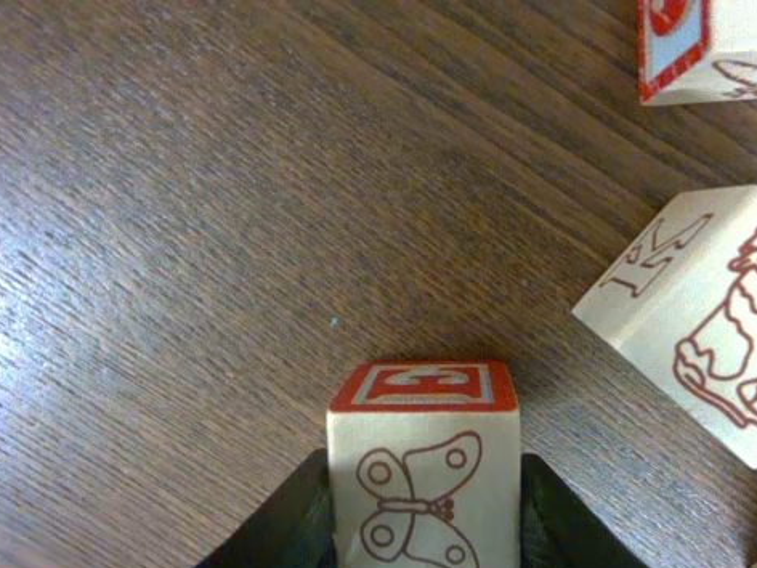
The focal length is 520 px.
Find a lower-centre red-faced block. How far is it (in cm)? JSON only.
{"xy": [422, 414], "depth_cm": 8.1}
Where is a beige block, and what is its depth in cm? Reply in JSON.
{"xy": [733, 304], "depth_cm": 7.4}
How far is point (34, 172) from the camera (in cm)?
11.0
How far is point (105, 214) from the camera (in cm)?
11.0
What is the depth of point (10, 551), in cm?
12.2
